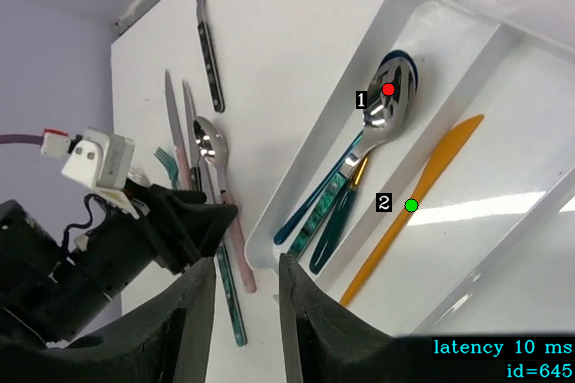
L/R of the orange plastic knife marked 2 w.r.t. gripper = right
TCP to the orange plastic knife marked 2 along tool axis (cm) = 11
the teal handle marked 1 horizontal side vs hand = right
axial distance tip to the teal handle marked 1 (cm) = 17
